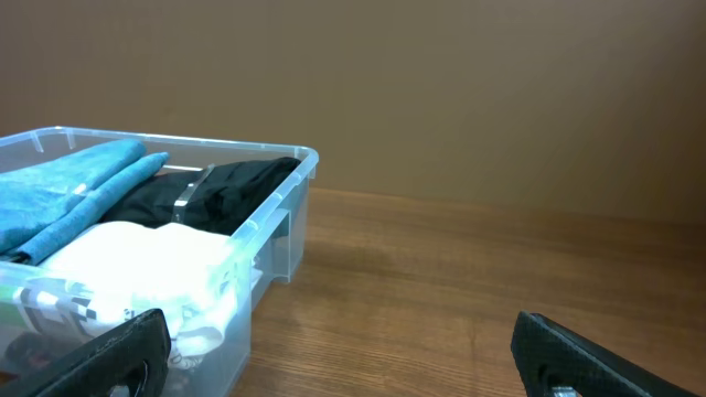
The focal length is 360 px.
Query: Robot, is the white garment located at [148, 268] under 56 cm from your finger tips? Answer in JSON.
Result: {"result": true}
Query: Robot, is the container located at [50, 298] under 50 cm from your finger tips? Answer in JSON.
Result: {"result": true}
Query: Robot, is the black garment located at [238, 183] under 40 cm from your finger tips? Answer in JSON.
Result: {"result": true}
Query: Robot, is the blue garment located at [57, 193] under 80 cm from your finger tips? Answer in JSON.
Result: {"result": true}
